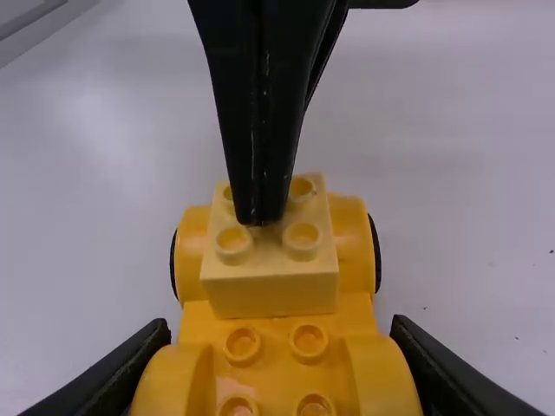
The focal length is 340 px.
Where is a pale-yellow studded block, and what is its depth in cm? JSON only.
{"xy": [273, 290], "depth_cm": 8.5}
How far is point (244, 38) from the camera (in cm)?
6.4
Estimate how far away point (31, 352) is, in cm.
10.9
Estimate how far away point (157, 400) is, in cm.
6.6
